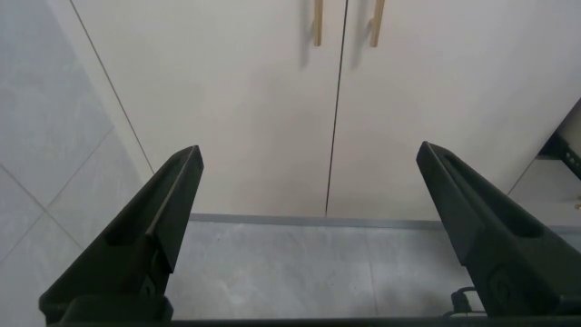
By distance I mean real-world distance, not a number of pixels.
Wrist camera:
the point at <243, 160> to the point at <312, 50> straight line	261 mm
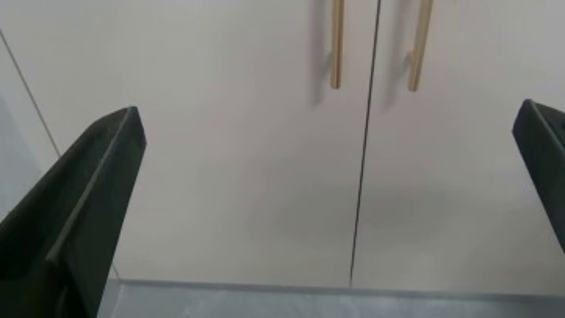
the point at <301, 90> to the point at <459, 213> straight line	294 mm
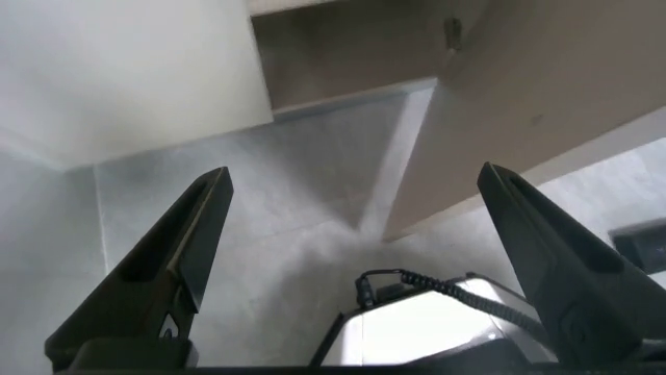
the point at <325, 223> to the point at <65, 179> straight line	529 mm
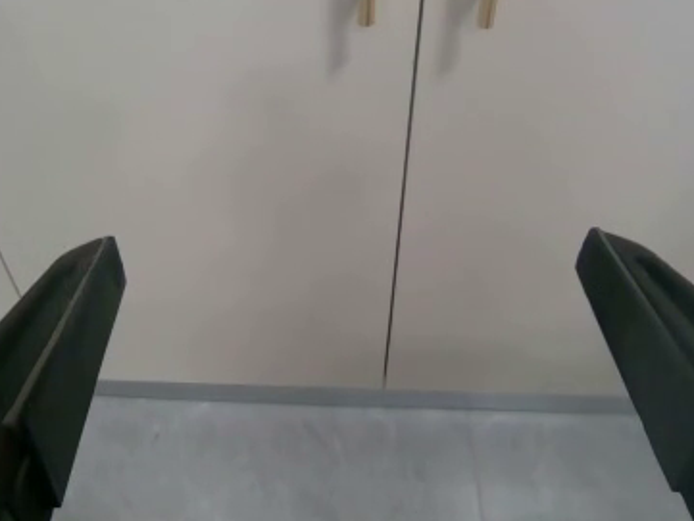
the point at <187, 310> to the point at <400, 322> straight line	219 mm
